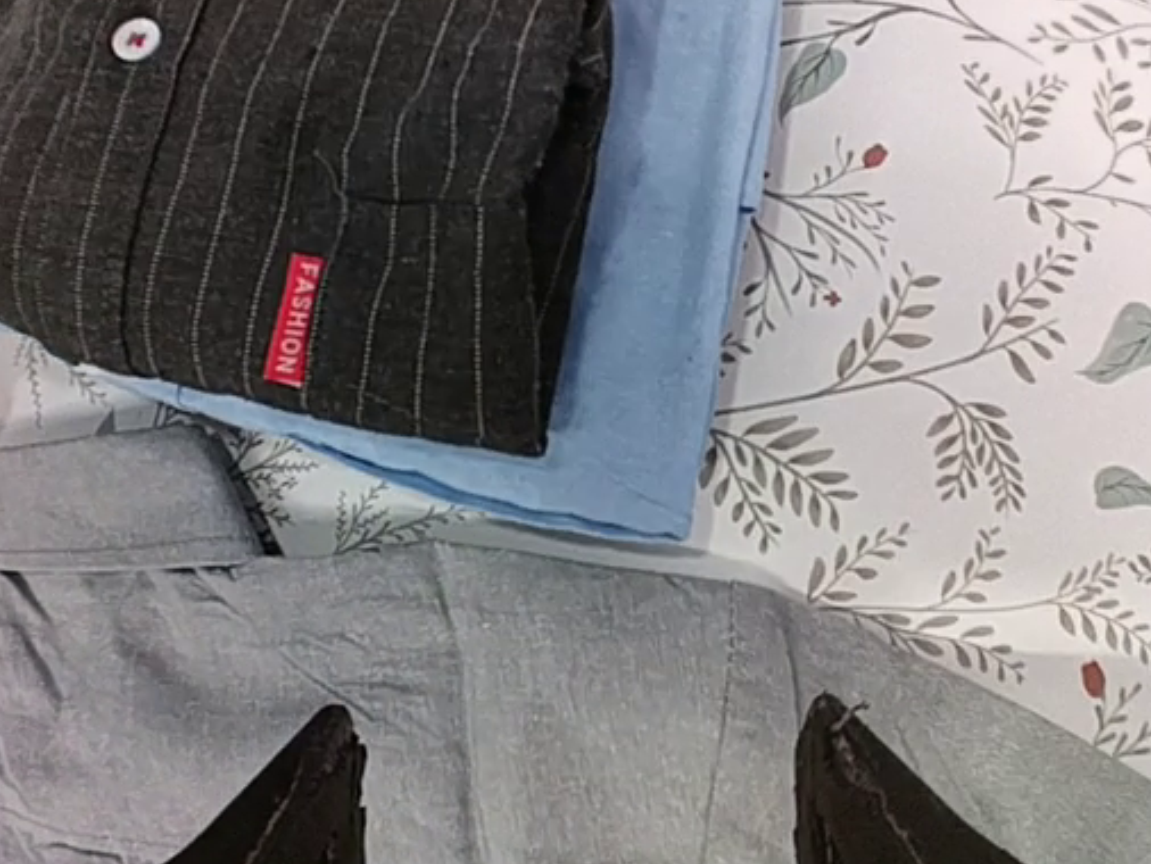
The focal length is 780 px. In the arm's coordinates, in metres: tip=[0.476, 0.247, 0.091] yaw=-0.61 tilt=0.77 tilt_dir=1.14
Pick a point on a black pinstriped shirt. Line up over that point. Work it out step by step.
Black pinstriped shirt: at (249, 119)
Spot straight below the gripper: (638, 676)
Error right in the picture ~ -0.063 m
Error up in the picture ~ 0.108 m
Picture right, in the arm's axes = (cos(yaw), sin(yaw)) = (cos(-0.61), sin(-0.61)) = (0.820, -0.573)
Picture up, in the arm's axes = (-sin(yaw), cos(yaw)) = (0.573, 0.820)
Move = error right * picture right + error up * picture up = -0.063 * (0.820, -0.573) + 0.108 * (0.573, 0.820) = (0.010, 0.125) m
New position = tip + move = (0.476, 0.247) + (0.010, 0.125) = (0.486, 0.372) m
Length of the move = sqrt(0.010**2 + 0.125**2) = 0.125 m
Already lined up (within 0.02 m)? 0.125 >= 0.02, so no
